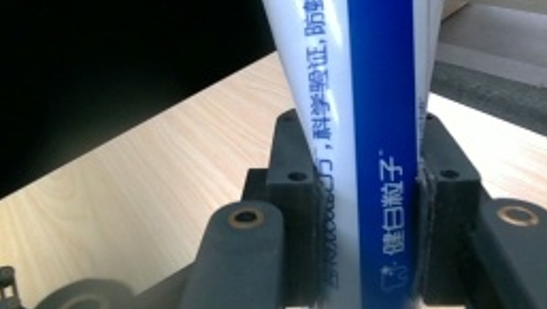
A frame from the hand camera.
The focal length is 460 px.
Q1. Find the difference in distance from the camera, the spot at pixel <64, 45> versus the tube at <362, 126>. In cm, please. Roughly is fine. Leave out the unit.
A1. 66

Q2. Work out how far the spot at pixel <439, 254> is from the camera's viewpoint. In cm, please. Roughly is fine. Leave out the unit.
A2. 8

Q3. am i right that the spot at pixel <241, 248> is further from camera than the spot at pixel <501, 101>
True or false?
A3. false

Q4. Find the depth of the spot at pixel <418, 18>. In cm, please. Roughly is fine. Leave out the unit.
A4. 7

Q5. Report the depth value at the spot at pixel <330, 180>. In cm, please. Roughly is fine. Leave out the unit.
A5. 8

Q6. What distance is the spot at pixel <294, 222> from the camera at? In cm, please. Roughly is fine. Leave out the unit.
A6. 8

